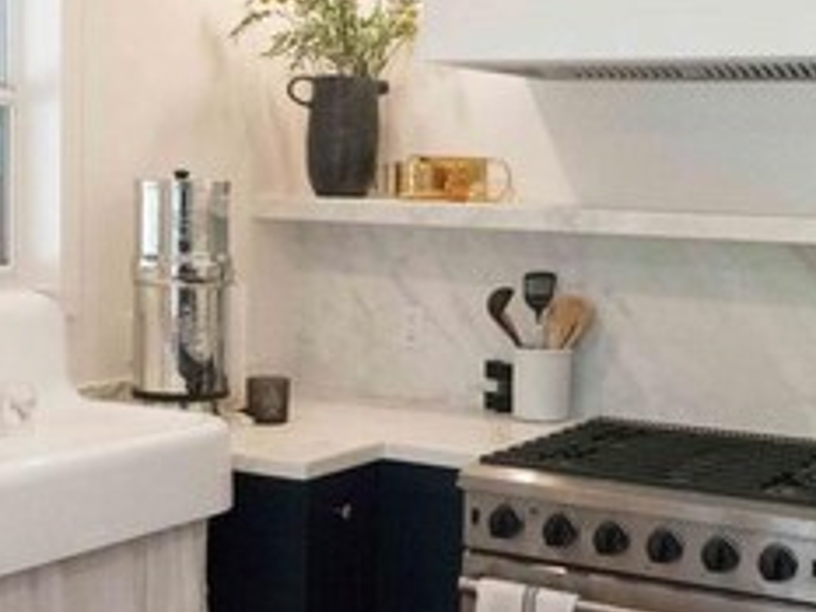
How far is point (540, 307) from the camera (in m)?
3.46
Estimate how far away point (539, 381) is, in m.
3.48
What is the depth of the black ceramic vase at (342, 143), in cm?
359.2
